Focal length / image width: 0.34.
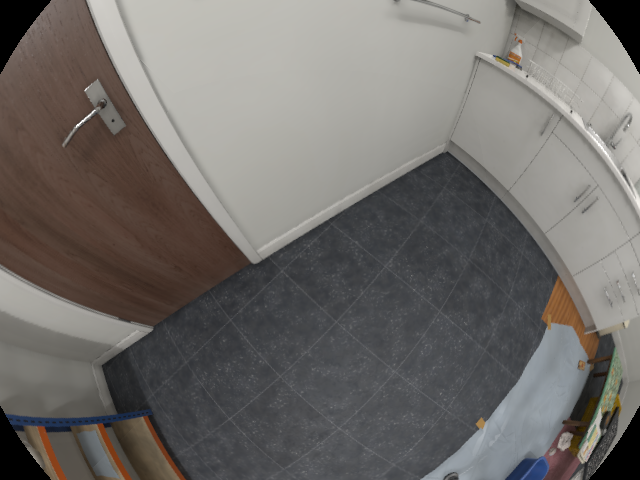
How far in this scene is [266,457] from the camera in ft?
2.17

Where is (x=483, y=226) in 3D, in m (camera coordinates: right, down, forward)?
(1.104, -0.091, 1.175)

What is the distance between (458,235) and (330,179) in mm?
865

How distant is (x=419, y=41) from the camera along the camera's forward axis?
1.808 ft

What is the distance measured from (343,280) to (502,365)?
1091mm

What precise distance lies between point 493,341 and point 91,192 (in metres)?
1.81

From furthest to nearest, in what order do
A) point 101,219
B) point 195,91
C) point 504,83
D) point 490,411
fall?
1. point 504,83
2. point 490,411
3. point 101,219
4. point 195,91

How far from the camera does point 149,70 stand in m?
0.26

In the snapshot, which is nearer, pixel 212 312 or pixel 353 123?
pixel 353 123

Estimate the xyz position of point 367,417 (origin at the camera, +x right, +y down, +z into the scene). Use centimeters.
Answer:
(22.2, 82.8, 75.9)

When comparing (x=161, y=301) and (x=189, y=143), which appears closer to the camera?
(x=189, y=143)

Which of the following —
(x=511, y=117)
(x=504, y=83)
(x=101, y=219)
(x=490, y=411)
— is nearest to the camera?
(x=101, y=219)

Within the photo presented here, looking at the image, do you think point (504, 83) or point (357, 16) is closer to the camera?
point (357, 16)

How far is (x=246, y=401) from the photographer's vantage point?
81.4 centimetres

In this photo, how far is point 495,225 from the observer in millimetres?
1173

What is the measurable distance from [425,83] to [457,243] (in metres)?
0.92

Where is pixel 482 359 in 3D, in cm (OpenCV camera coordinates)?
(87.7, 64.5, 81.3)

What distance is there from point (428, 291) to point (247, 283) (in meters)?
0.96

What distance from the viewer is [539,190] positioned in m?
0.87

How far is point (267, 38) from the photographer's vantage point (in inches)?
14.24

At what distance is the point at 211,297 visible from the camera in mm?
1069

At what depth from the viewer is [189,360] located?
2.965 ft

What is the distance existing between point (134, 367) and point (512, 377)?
231.1 cm
